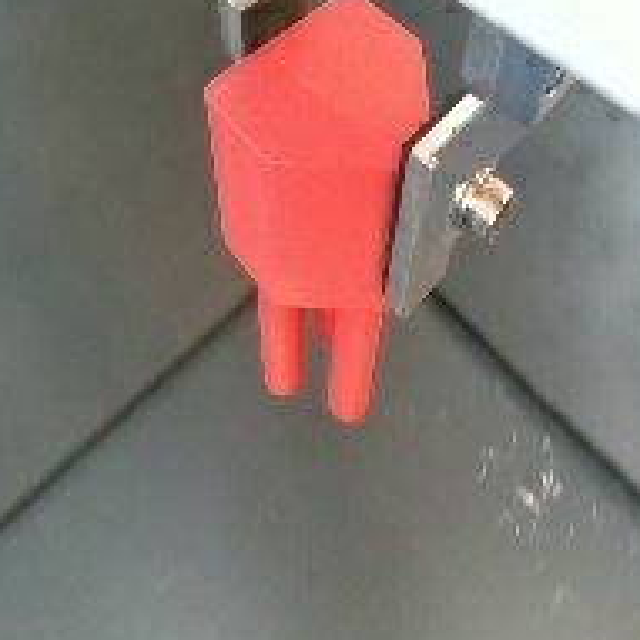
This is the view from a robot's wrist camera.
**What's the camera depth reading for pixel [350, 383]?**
About 18.0 cm

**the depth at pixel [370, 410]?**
About 30.2 cm

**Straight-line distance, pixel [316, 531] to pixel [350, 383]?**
About 11.1 cm

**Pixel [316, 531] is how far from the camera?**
About 26.9 cm

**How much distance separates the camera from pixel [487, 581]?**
About 26.3 cm

